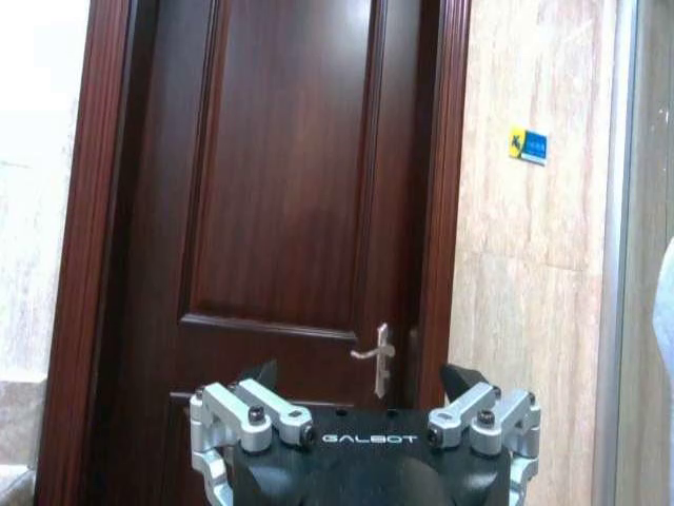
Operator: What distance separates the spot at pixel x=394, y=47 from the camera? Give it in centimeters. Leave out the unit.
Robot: 95.1
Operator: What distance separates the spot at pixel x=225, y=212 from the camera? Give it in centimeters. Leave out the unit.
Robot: 83.2
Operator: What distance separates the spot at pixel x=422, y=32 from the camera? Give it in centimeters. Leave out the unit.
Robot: 95.4
